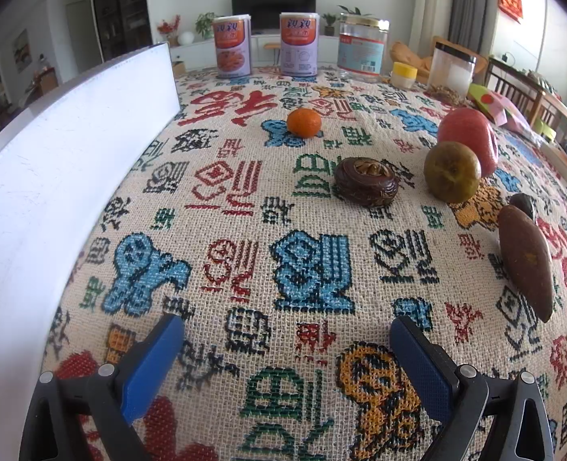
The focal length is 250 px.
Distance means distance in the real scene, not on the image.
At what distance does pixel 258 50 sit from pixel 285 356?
9.157ft

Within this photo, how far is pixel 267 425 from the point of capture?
0.262ft

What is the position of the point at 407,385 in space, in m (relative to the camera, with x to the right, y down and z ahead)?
(0.057, 0.070, 0.087)

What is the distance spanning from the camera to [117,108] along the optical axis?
15.8cm

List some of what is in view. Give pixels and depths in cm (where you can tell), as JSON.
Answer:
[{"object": "sweet potato", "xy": [526, 258]}, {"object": "patterned cloth", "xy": [248, 230], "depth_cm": 14.7}, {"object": "small orange", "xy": [304, 122], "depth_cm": 20.4}, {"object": "white tray", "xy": [47, 190]}, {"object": "red apple", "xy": [469, 139], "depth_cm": 15.1}, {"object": "green-yellow round fruit", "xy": [452, 172], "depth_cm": 14.2}]

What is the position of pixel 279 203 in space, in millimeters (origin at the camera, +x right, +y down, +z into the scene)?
(-3, -18, 161)

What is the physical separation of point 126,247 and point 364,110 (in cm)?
28.3

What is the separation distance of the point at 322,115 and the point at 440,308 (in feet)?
0.74

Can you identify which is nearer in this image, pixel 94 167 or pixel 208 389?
pixel 208 389

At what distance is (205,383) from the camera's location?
0.09 meters

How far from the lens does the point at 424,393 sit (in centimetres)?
6.4

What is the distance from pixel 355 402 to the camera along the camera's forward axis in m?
0.09

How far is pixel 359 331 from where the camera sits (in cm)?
10.6

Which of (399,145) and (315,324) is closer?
(315,324)

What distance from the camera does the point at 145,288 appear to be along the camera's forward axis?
121 mm

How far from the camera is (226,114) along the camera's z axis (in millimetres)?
258

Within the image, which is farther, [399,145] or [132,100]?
[399,145]

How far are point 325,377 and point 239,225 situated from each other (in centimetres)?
9.8
